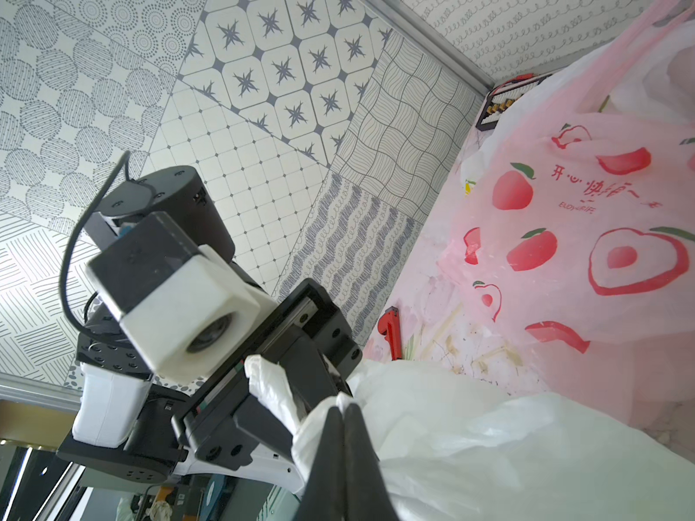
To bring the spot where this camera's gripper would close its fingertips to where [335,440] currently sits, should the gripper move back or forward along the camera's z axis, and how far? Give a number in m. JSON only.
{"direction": "back", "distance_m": 0.019}

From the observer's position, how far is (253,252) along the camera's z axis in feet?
2.179

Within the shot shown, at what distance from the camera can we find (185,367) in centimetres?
9.3

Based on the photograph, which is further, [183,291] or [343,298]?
[343,298]

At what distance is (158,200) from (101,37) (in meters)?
0.564

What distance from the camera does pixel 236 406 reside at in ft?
0.462

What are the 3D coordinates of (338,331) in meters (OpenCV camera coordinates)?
(-0.006, 0.042, 0.187)

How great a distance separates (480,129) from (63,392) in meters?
1.049

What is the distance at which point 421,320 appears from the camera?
1.929 feet

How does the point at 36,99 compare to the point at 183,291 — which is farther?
the point at 36,99

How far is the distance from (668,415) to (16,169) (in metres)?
0.956

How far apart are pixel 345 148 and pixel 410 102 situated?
18.4 cm

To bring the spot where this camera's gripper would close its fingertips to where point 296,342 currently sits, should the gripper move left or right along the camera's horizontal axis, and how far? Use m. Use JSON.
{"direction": "left", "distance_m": 0.025}

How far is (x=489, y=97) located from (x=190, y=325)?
0.725 metres

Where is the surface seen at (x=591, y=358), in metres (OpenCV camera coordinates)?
(0.218, 0.082, 0.269)

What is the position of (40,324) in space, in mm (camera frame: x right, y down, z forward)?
(-636, 124, 587)

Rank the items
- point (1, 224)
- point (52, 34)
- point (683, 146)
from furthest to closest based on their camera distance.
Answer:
point (1, 224) > point (52, 34) > point (683, 146)

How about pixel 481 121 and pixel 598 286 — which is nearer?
pixel 598 286

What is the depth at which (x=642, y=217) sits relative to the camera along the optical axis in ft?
0.843

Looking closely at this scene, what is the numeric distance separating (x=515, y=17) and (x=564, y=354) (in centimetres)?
52.8

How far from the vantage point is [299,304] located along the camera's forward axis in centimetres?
17.1

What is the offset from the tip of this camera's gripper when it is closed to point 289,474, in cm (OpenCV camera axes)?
(-8.5, 24.8, 34.1)

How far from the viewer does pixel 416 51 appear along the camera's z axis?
652mm

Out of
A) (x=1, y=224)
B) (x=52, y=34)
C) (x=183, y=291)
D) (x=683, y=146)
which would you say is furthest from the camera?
(x=1, y=224)

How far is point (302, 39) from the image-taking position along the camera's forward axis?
584 millimetres

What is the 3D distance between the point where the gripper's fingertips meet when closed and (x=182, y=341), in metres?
0.055

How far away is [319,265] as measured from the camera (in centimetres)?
71.6
